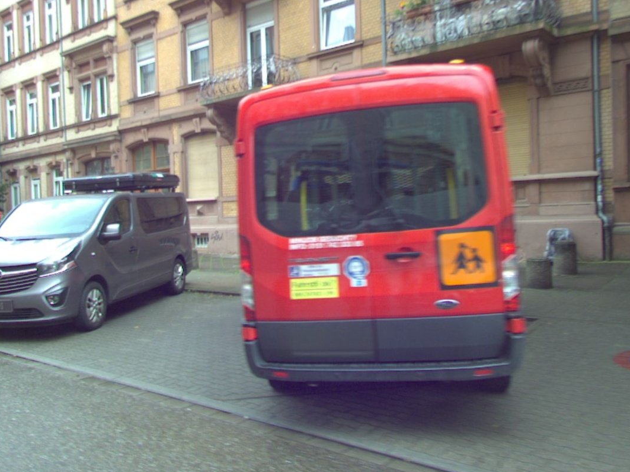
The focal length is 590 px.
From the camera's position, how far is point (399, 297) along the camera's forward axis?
399 cm

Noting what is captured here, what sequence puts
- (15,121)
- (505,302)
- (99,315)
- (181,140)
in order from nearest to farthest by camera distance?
(505,302) < (99,315) < (181,140) < (15,121)

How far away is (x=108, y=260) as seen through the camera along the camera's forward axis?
27.5 feet

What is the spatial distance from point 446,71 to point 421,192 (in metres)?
0.81

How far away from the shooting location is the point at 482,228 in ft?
13.1

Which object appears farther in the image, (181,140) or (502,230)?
(181,140)

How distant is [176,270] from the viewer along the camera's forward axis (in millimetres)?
11002

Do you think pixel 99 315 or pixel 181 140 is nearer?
pixel 99 315

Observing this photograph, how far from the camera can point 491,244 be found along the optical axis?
400 cm

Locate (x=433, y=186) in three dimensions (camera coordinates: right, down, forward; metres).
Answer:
(0.80, -0.33, 4.15)

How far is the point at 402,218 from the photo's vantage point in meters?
4.04

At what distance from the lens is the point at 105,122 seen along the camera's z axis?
21.9 metres

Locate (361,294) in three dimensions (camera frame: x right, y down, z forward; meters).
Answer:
(0.30, 0.38, 4.03)

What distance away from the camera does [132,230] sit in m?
9.30

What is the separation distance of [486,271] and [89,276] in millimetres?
5704

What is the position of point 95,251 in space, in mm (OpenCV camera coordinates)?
(-3109, 215, 8098)

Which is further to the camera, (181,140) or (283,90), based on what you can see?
(181,140)

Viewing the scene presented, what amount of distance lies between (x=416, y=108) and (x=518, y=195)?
2.80ft

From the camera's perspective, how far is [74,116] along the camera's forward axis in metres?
23.1

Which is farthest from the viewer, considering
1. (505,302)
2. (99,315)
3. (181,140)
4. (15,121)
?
(15,121)

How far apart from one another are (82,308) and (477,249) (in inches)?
224

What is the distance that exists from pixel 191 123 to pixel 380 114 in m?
16.3

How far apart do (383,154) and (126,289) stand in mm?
6111
